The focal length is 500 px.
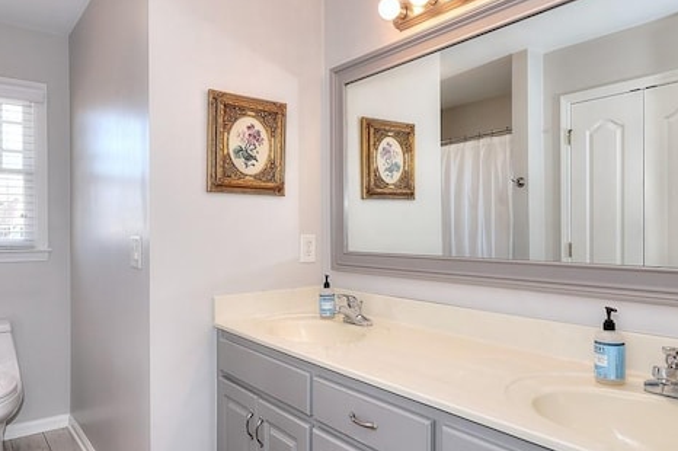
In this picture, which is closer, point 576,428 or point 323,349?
point 576,428

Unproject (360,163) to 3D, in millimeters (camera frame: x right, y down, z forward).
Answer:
(93, -272, 2199)

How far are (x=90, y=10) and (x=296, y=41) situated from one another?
46.3 inches

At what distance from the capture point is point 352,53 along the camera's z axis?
2195mm

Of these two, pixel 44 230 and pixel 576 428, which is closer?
pixel 576 428

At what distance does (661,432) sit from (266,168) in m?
1.64

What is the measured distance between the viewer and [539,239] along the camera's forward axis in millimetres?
1513

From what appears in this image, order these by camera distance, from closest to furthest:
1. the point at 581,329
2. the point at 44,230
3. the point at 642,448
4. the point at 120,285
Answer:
the point at 642,448 → the point at 581,329 → the point at 120,285 → the point at 44,230

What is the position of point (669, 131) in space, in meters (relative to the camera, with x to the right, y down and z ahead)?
(0.82, -0.23, 1.22)

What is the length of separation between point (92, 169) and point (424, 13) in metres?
1.83

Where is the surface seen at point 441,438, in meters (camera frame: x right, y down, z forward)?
(0.23, 0.47, 1.09)

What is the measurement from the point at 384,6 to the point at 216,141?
84cm

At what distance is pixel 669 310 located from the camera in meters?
1.22

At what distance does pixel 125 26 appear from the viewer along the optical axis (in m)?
2.11

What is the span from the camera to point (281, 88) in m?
2.22

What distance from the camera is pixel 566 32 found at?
1.45 meters

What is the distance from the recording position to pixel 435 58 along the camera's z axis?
6.10 feet

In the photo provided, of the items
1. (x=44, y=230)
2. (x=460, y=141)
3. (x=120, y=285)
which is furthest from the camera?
(x=44, y=230)

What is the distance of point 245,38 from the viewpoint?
212 cm

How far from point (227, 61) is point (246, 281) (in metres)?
0.92

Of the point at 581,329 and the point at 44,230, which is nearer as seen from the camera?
the point at 581,329

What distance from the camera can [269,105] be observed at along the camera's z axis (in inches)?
85.2

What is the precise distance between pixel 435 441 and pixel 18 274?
280 centimetres
